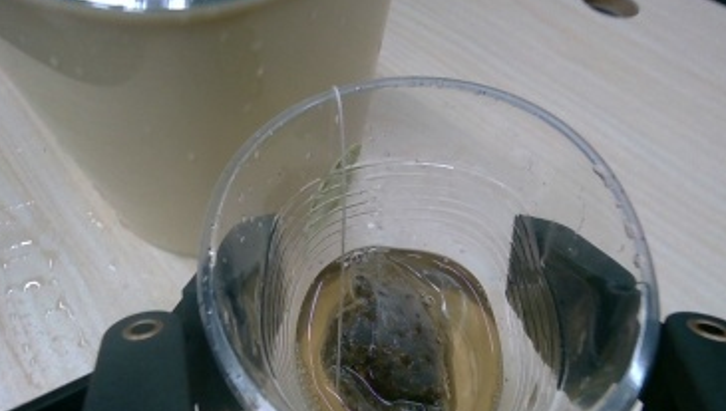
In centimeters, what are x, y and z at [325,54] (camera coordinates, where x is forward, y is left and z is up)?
(13.2, 1.2, 4.6)

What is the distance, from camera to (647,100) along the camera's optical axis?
30.0 centimetres

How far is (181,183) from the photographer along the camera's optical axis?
5.76 inches

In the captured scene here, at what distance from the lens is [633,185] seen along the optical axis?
251 mm

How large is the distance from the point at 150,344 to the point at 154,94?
0.074 metres

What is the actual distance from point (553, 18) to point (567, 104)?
0.105 m

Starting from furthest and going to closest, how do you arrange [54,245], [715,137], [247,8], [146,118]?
[715,137]
[54,245]
[146,118]
[247,8]

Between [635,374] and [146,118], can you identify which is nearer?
[635,374]

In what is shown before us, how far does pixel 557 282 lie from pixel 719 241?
0.663 feet

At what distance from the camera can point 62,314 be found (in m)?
0.176

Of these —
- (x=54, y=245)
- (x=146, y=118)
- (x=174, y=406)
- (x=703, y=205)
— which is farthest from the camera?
(x=703, y=205)

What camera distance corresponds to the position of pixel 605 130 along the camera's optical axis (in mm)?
277

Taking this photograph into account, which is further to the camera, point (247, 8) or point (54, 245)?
point (54, 245)

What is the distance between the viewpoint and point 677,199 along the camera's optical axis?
0.811ft

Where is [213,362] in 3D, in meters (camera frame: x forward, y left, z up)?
(0.069, 0.024, -0.025)

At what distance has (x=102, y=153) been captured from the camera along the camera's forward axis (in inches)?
5.55

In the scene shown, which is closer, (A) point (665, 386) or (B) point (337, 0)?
(A) point (665, 386)

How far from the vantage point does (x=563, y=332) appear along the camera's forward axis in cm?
9.2

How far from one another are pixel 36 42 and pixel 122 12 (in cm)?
3.3

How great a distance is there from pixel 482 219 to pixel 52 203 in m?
0.202

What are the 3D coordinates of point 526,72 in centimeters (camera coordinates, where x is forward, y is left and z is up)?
(30.4, -11.4, 9.3)

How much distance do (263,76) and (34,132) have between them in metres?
0.189

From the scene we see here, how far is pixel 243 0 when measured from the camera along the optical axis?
9.4 centimetres
